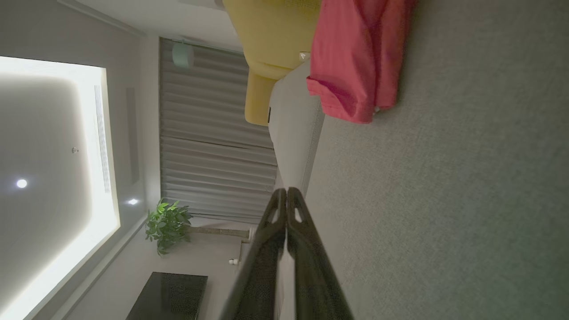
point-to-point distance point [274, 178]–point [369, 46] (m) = 4.00
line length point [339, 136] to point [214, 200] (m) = 4.27
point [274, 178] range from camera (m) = 4.17
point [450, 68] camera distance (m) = 0.14
